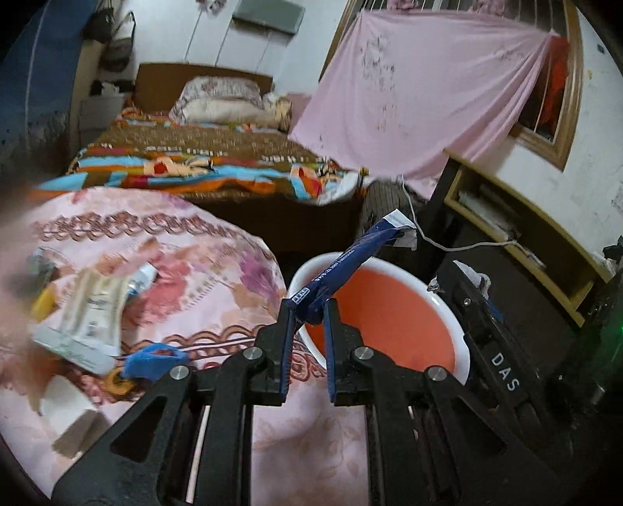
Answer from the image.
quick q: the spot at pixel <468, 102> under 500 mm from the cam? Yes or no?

no

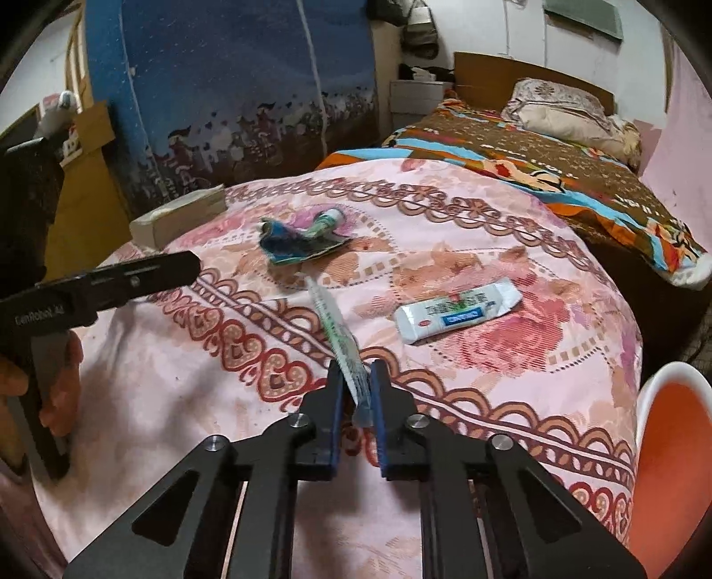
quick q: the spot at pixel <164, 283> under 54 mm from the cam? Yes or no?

no

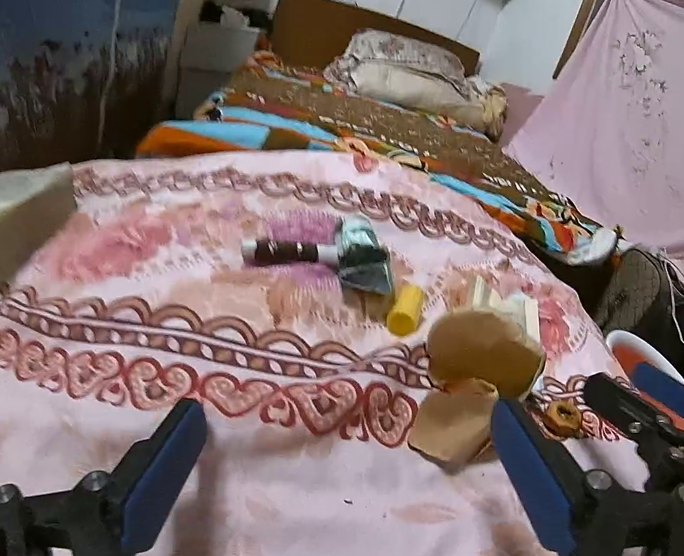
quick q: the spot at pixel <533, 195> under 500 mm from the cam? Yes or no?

no

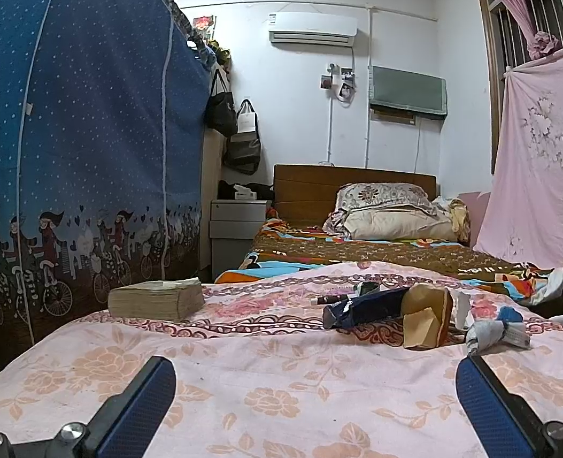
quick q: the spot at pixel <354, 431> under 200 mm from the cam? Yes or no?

yes

